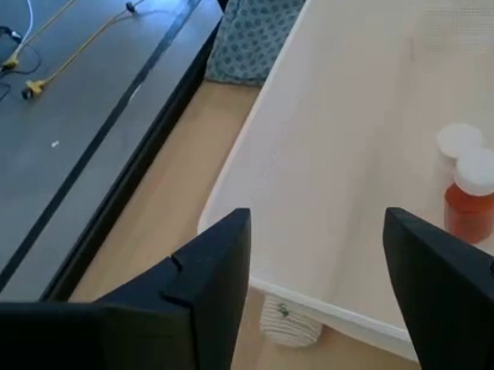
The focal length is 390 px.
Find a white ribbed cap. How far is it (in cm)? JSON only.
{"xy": [480, 167], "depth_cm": 26.9}
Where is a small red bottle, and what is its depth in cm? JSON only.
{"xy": [475, 192], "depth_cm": 27.0}
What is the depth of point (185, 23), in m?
2.40
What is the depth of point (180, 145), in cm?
51.8
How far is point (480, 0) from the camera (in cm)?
38.9
